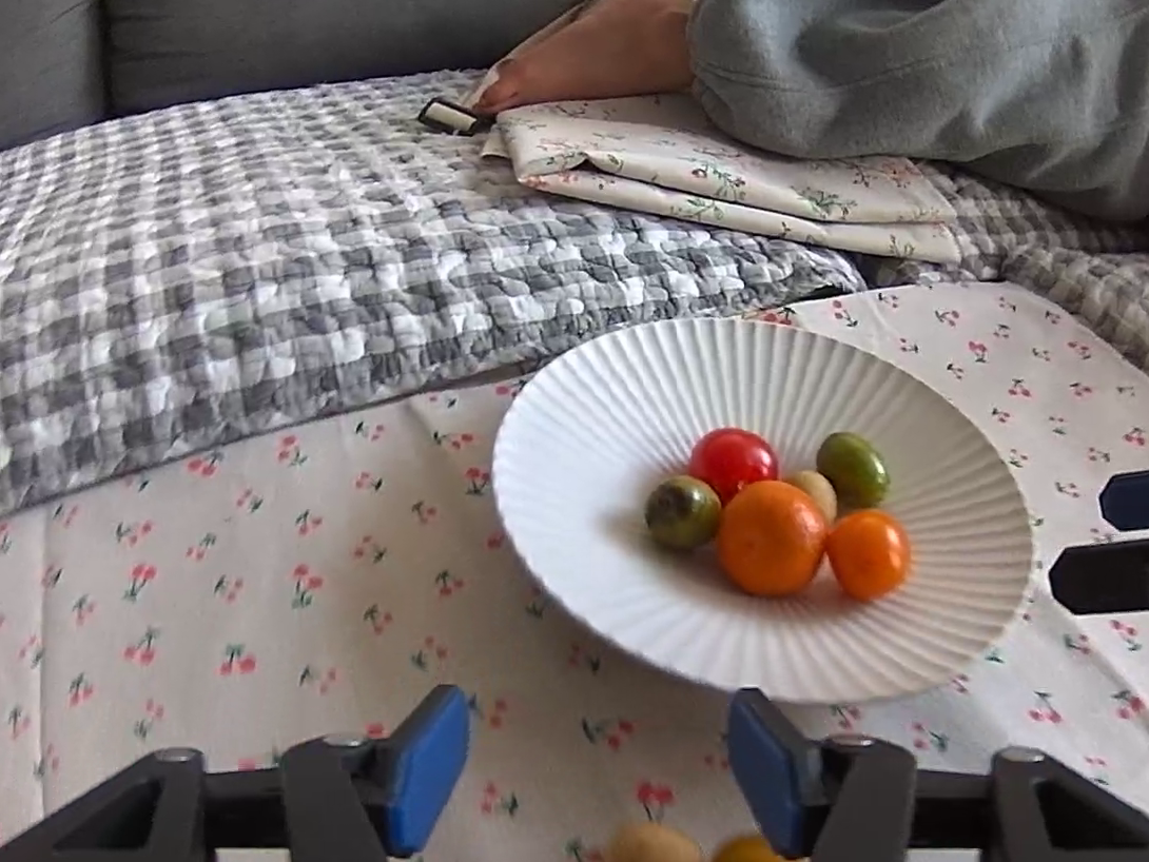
Operator: Jaw opening for the green fruit near [682, 511] in centimetres? No need to be exact. Say it as you would aloud.
Robot: three centimetres
Operator: How wide does the orange near [770, 540] measure in centimetres? No need to be exact. Say it as you would aloud.
Robot: four centimetres
Operator: Compute the depth of the green fruit near [682, 511] in camera coordinates. (Unit: centimetres) No need to be exact. Say it as you would aloud.
Robot: twenty-nine centimetres
Operator: Quick one: depth of the white plate in centimetres? No need to be exact. Say it as you would aloud.
Robot: thirty-four centimetres
